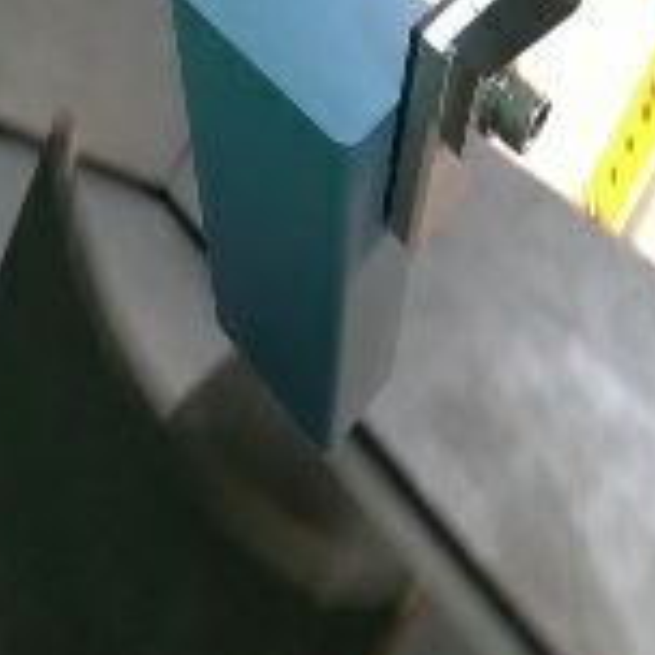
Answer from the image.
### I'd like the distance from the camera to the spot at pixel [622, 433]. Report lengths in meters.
The camera is 0.357 meters from the spot at pixel [622, 433].

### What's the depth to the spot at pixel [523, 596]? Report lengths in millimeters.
315 millimeters, roughly.

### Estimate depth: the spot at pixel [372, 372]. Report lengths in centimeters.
18.0 centimeters or so.

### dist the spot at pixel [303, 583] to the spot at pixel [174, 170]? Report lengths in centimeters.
That's roughly 39.2 centimeters.

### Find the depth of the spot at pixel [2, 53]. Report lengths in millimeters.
I'd estimate 361 millimeters.

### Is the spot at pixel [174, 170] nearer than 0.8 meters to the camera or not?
Yep.

